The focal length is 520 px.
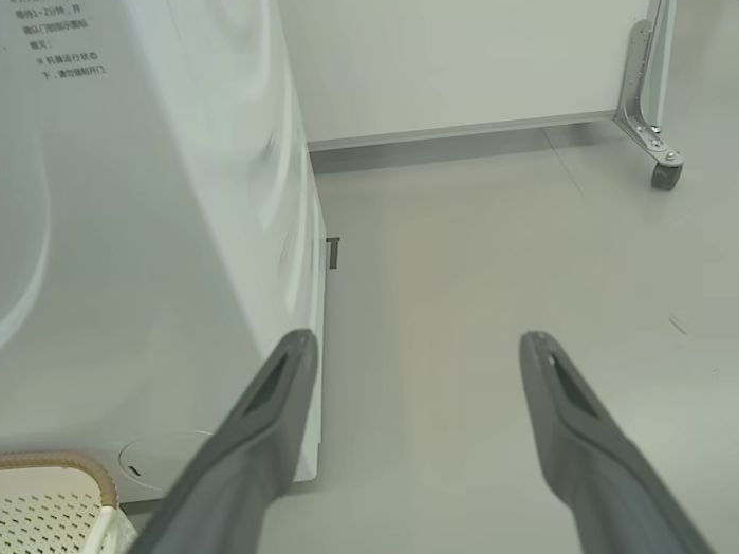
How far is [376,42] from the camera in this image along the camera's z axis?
2.689 feet

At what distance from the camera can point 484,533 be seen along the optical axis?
18.47 inches

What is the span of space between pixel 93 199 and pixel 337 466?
0.367m

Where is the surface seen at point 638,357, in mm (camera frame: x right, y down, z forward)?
(318, 96, 601)

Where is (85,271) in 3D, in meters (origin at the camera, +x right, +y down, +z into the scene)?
(-0.166, -0.003, 0.312)

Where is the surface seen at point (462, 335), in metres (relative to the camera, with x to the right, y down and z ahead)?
(0.118, 0.075, 0.656)

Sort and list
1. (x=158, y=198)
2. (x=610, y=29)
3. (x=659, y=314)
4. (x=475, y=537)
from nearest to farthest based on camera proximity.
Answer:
(x=158, y=198), (x=475, y=537), (x=659, y=314), (x=610, y=29)

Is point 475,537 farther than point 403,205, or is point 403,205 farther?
point 403,205

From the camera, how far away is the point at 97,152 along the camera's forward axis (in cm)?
26.5

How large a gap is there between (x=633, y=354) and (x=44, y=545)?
64.8 cm

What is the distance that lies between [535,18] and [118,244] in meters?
0.760

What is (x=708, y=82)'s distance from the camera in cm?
114.4

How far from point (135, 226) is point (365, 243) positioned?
21.53 inches

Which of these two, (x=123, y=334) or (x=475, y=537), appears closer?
(x=123, y=334)

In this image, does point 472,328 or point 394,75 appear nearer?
point 472,328

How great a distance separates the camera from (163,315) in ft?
1.112

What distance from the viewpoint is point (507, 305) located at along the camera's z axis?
2.263 ft

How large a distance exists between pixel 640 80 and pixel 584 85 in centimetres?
10.2

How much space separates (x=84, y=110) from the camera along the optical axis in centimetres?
25.0

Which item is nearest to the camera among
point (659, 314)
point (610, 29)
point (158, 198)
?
point (158, 198)

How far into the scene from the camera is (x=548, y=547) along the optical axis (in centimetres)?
45.4

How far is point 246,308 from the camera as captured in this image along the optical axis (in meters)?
0.346

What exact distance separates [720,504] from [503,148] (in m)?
0.721
